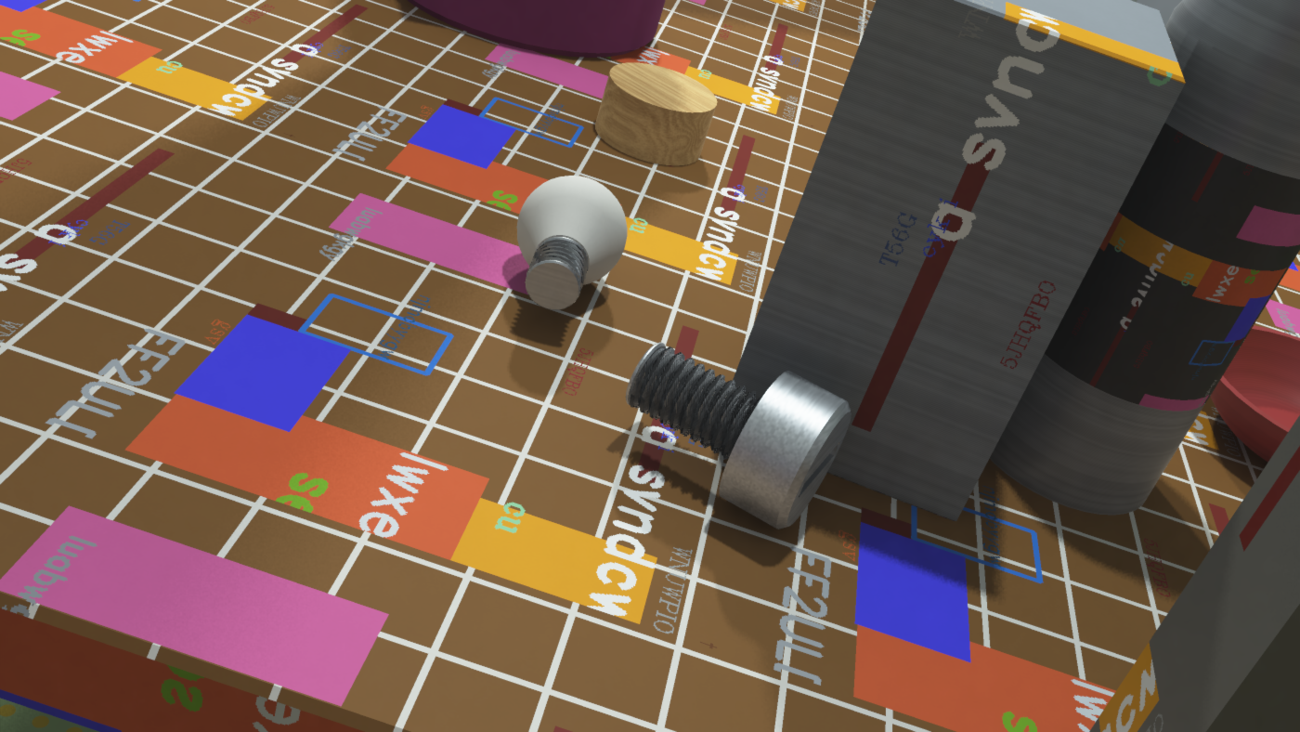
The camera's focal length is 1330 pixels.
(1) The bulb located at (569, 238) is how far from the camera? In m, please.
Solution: About 0.401 meters.
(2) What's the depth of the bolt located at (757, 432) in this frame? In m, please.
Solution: About 0.333 meters.
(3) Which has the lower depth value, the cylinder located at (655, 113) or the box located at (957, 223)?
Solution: The box.
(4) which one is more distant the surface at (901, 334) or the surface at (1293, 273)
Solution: The surface at (1293, 273).
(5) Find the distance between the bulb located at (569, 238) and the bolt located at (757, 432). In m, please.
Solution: About 0.101 meters.
